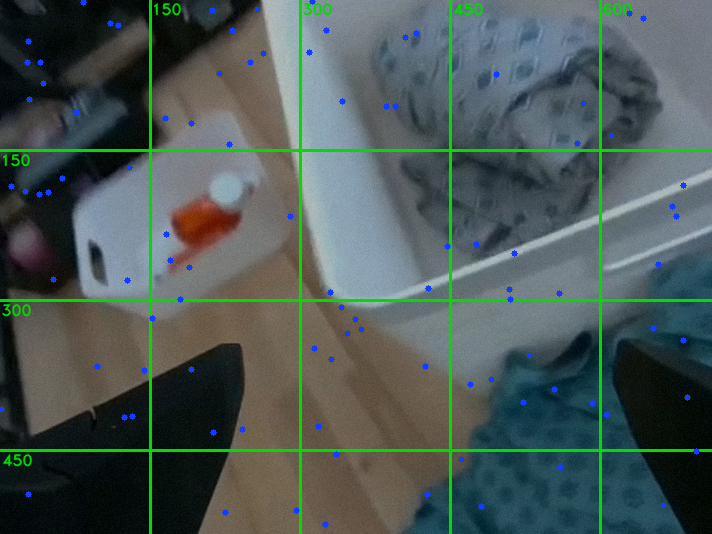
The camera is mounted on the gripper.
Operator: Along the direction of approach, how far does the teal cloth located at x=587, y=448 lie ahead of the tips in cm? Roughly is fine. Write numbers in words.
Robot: thirteen centimetres
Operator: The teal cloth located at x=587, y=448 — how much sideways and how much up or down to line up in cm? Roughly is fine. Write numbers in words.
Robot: nine centimetres to the right, then twelve centimetres down
